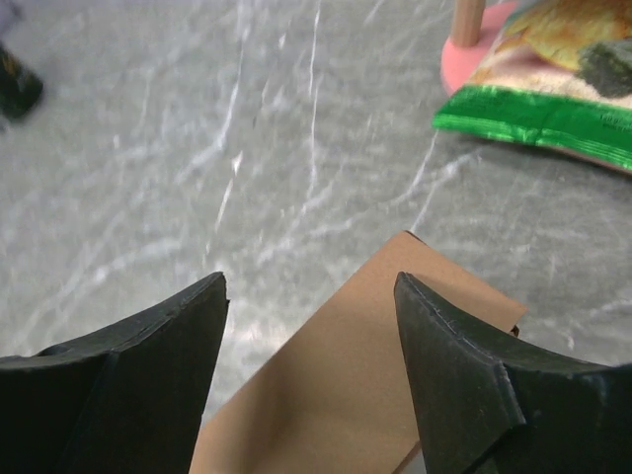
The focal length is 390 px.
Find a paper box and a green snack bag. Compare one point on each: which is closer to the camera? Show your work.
Paper box: at (326, 409), depth ≈ 14.3 cm
Green snack bag: at (551, 83), depth ≈ 30.1 cm
Depths: 14.3 < 30.1
Closer: paper box
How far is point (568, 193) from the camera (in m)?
0.358
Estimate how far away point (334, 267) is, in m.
0.369
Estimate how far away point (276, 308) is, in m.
0.362
